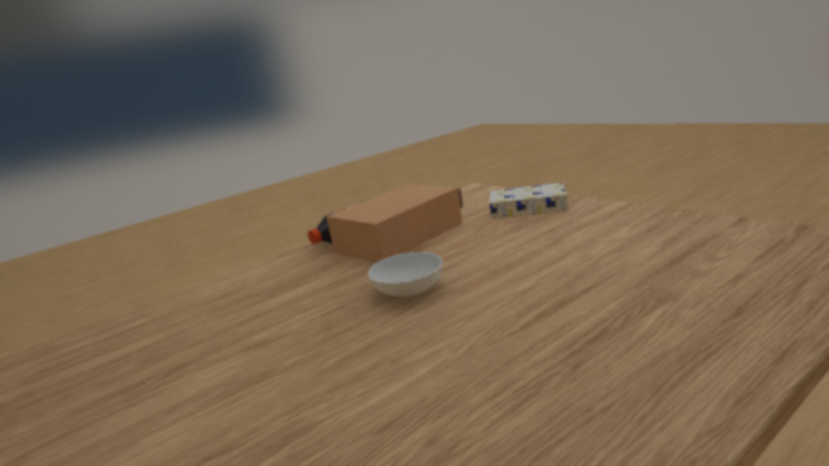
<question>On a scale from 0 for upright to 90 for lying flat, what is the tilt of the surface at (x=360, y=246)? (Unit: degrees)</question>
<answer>about 0 deg</answer>
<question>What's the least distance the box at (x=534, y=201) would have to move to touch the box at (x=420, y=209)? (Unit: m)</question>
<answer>about 0.060 m</answer>
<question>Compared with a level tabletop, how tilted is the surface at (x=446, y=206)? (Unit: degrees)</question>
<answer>about 90 deg</answer>
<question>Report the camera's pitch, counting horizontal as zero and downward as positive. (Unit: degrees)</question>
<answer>about 18 deg</answer>
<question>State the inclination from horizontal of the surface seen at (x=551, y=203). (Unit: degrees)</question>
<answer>about 89 deg</answer>
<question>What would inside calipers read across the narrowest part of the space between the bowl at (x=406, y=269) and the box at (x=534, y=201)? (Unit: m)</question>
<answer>about 0.274 m</answer>
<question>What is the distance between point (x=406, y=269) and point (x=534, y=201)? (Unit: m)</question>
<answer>about 0.345 m</answer>
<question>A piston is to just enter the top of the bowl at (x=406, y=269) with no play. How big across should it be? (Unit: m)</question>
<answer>about 0.114 m</answer>
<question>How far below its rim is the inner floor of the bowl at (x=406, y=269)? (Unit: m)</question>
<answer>about 0.036 m</answer>
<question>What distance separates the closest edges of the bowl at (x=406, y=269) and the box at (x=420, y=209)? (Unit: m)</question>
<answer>about 0.075 m</answer>
